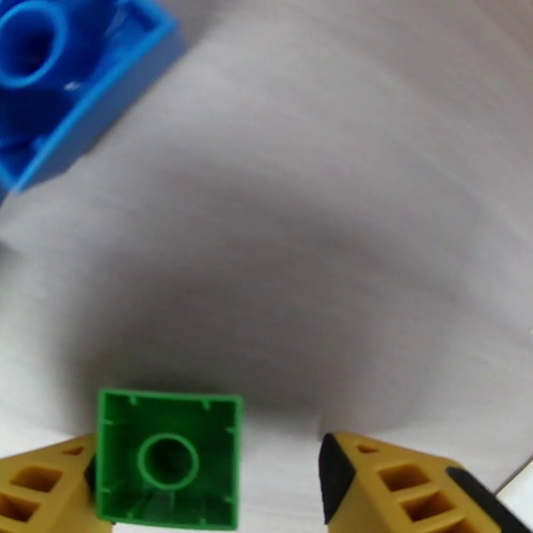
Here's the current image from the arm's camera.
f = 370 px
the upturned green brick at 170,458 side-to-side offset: Left: 1.5cm
